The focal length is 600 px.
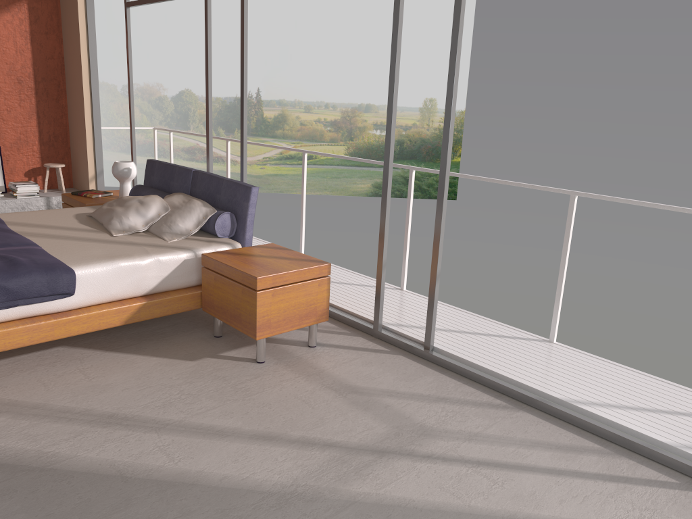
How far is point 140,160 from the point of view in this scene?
23866mm

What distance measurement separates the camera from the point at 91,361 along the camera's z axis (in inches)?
139

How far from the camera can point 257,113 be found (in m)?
23.6

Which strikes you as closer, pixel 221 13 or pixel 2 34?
pixel 2 34

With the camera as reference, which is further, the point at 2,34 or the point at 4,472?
the point at 2,34

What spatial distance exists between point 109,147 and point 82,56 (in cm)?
1793

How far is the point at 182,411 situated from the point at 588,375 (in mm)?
2297

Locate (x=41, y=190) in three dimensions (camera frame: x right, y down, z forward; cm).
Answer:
(-382, -87, 752)

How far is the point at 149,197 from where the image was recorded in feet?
14.7

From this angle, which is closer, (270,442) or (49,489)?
(49,489)

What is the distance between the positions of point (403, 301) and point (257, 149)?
20.3 metres

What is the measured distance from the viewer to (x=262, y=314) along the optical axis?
3493 mm

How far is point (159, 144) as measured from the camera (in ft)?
77.9

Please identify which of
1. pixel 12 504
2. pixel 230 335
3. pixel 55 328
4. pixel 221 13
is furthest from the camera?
pixel 221 13

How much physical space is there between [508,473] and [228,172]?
4.83 m

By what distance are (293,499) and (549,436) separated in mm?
1351

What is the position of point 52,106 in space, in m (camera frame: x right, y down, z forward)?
(-3.64, -1.90, 7.43)

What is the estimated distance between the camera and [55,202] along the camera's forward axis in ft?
23.5

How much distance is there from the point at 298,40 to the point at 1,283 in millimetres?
21610

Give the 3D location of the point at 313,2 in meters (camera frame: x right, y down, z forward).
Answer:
(-1.24, -9.72, 22.66)

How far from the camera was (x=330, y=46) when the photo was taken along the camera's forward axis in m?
23.1

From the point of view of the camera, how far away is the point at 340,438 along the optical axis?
113 inches

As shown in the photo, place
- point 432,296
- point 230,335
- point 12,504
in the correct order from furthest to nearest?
point 230,335
point 432,296
point 12,504
